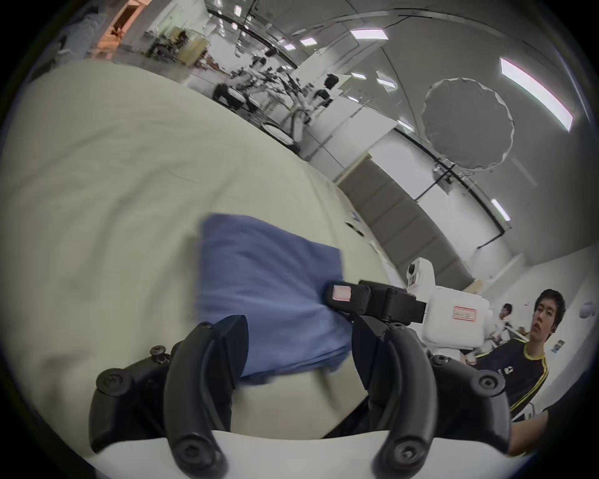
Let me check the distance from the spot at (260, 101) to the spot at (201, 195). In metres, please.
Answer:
5.305 metres
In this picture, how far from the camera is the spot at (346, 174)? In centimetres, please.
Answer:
130.5 centimetres
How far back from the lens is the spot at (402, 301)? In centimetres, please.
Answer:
17.3 centimetres
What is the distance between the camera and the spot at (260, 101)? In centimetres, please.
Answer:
382.2 centimetres
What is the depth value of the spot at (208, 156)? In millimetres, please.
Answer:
279 millimetres
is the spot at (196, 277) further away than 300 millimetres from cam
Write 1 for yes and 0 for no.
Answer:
0
